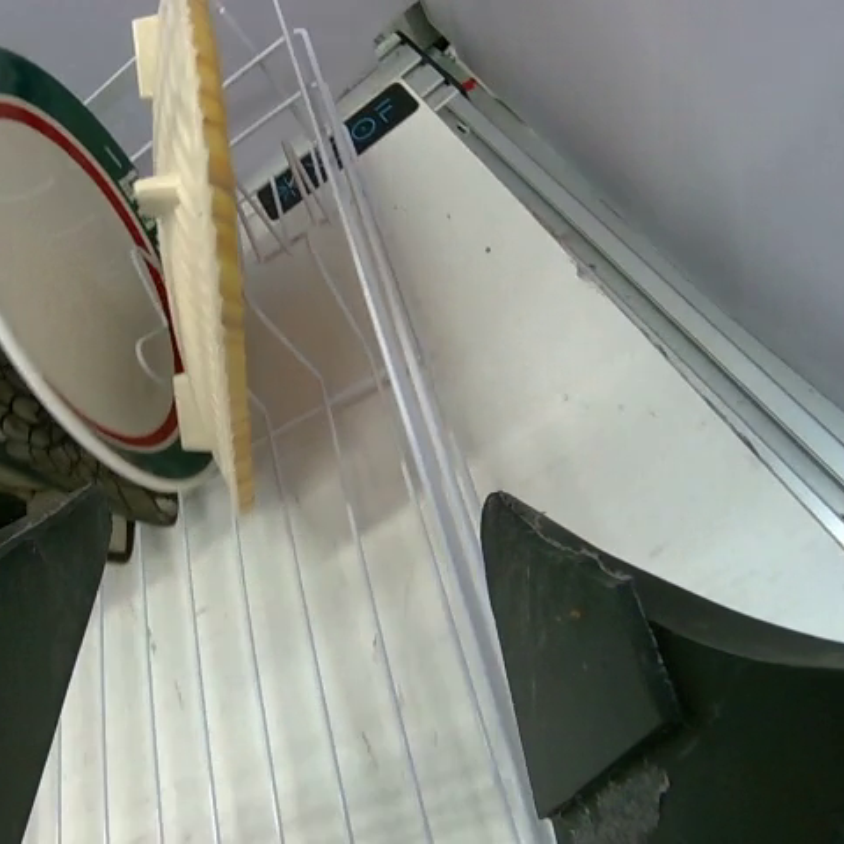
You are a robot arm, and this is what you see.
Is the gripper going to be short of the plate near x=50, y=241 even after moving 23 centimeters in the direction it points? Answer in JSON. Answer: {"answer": false}
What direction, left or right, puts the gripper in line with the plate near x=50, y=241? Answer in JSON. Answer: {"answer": "left"}
